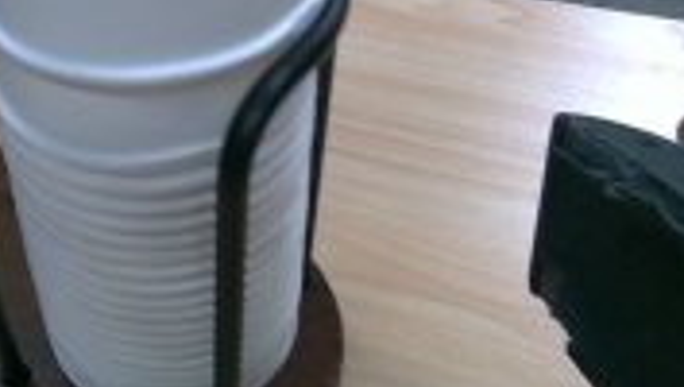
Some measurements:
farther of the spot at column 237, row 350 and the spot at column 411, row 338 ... The spot at column 411, row 338
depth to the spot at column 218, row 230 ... 16.4 centimetres
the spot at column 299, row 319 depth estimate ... 25.6 centimetres
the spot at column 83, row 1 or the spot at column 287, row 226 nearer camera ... The spot at column 83, row 1
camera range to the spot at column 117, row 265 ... 18.2 centimetres
